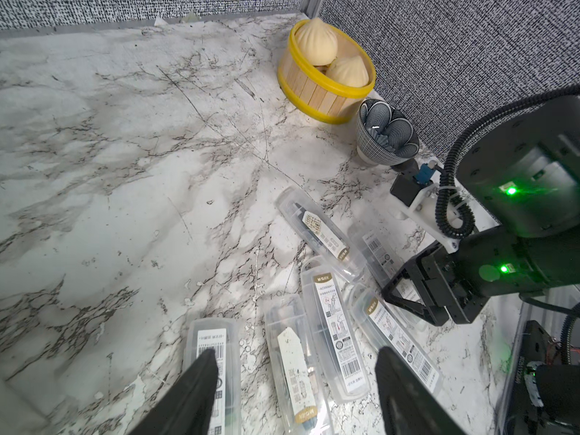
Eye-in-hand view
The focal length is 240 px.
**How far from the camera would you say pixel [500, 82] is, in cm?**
44.9

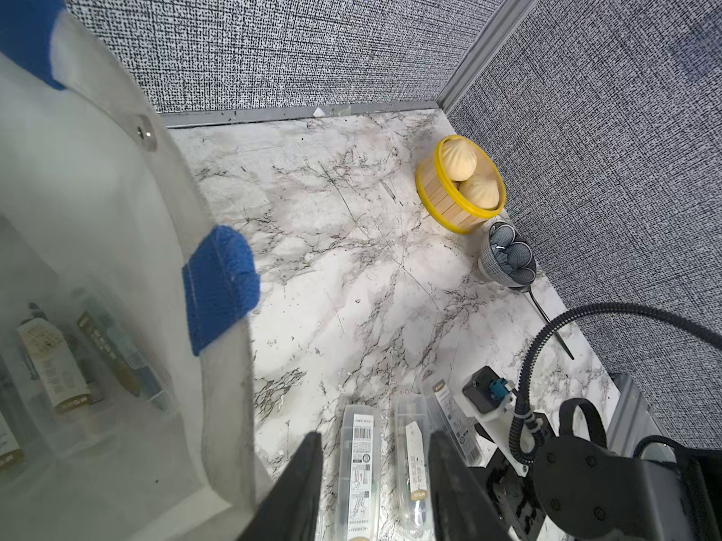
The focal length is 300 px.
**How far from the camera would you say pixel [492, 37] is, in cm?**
63.3

